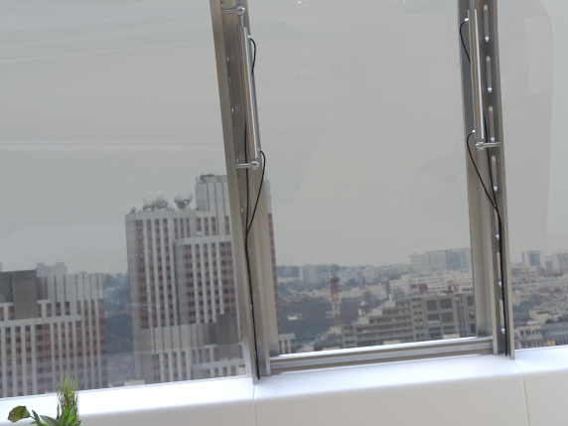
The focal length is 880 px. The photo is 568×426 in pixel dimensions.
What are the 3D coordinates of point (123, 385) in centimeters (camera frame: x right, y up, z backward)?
(-99, -107, -558)

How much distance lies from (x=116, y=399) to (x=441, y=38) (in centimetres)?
286

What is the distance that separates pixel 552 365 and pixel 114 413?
99.0 inches

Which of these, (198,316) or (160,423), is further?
(198,316)

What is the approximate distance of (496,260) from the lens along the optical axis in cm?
539

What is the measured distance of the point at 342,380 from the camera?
5159 millimetres

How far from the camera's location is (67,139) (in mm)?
5328

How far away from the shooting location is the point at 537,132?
5.30 m

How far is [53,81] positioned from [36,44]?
0.77ft

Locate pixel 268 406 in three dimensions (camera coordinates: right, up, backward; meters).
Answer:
(-0.08, -1.09, -5.03)

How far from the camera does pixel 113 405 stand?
5.14 m

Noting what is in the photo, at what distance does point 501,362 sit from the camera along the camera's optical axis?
518cm

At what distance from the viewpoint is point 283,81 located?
5262mm

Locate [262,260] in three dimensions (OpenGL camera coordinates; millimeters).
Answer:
(-128, -290, -5405)

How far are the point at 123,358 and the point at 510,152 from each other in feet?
8.89

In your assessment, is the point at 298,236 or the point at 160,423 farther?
the point at 298,236

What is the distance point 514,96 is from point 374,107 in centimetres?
86

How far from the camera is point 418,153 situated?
533 centimetres

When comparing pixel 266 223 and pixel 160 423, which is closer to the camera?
pixel 160 423

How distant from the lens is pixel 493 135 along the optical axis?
522 centimetres

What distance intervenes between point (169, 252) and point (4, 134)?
3.93 feet
